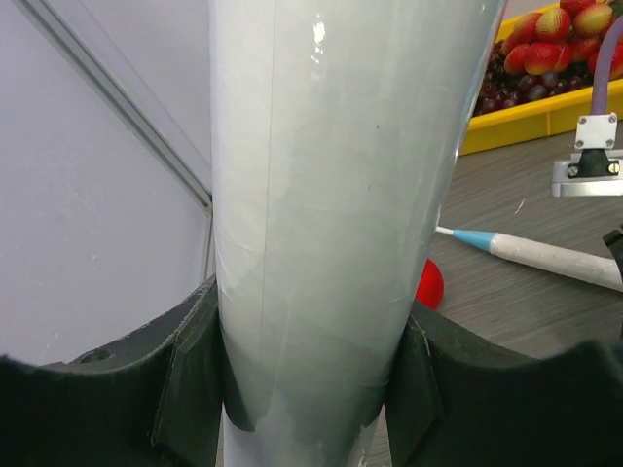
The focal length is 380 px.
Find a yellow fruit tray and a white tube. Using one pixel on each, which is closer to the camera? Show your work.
Yellow fruit tray: at (552, 116), depth ≈ 46.4 cm
White tube: at (582, 267), depth ≈ 35.0 cm
Depths: 35.0 < 46.4
Closer to the camera: white tube
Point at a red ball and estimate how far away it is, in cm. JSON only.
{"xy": [429, 294], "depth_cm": 37.7}
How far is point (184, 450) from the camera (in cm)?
8.3
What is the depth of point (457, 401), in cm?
6.6
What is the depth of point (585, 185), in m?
0.221
